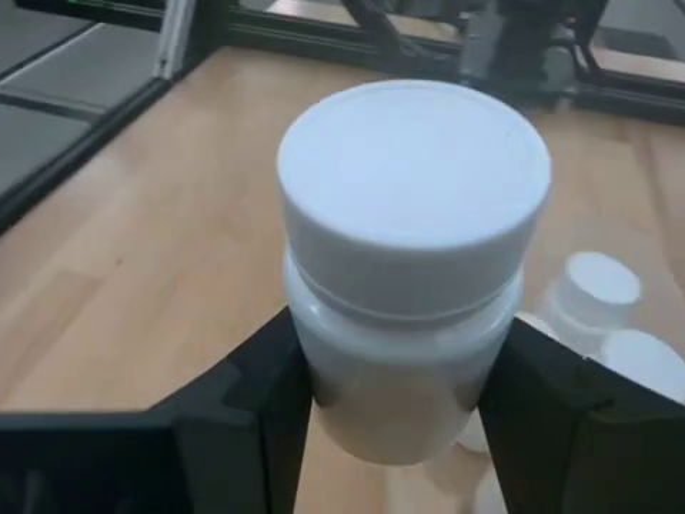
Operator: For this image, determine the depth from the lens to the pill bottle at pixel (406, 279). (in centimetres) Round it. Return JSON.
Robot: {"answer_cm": 5}
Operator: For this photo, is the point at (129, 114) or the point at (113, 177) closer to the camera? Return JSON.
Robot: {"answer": "point at (113, 177)"}
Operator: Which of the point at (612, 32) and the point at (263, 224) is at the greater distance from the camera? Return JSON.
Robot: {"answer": "point at (612, 32)"}
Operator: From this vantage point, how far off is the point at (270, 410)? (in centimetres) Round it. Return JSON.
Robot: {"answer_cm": 7}
